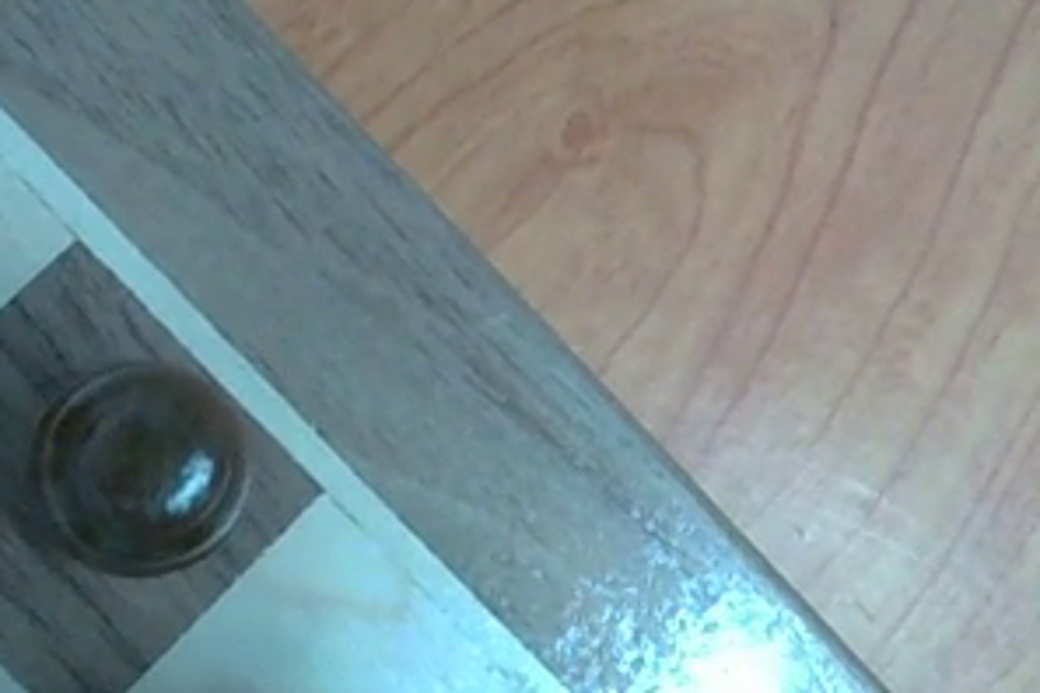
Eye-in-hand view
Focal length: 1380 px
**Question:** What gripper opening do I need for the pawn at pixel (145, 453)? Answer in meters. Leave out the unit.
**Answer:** 0.016

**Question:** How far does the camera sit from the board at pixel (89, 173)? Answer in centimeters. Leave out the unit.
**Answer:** 11.9

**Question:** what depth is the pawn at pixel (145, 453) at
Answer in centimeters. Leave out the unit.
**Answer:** 10.2

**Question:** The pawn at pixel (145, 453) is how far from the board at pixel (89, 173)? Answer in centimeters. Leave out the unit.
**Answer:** 3.0

